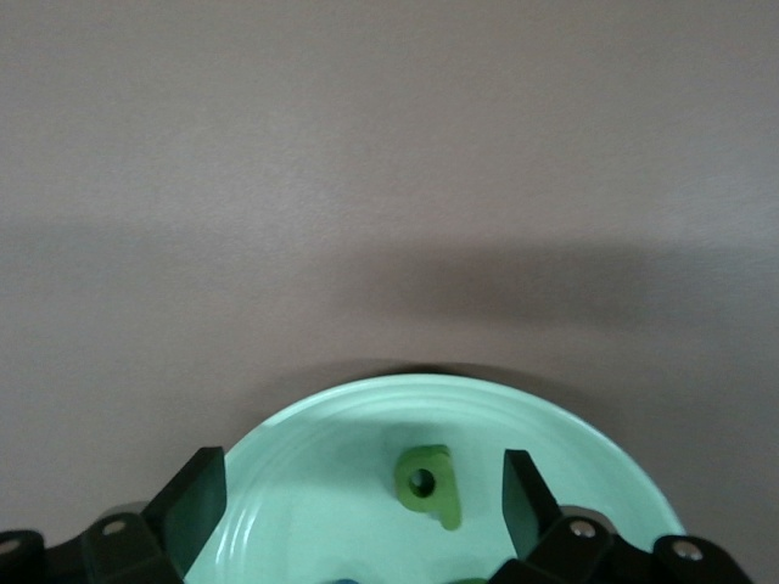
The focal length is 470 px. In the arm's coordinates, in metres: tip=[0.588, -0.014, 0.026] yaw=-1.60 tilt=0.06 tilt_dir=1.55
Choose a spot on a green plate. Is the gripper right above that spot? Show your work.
Green plate: pixel (314, 514)
Where the gripper would land: (372, 445)
Gap right in the picture ≈ -0.025 m
Gap up in the picture ≈ -0.031 m
Picture right, in the arm's axes = (cos(yaw), sin(yaw)) = (cos(-1.60), sin(-1.60)) = (-0.029, -1.000)
Picture up, in the arm's axes = (-sin(yaw), cos(yaw)) = (1.000, -0.029)
Move = gap right · picture right + gap up · picture up = -0.025 · (-0.029, -1.000) + (-0.031) · (1.000, -0.029) = (-0.030, 0.026) m
Goal = tip + move = (0.588, -0.014) + (-0.030, 0.026) = (0.558, 0.012) m
Distance to move = √((-0.030)² + 0.026²) = 0.040 m
Lined up (within 0.02 m)? 0.040 ≥ 0.02, so no
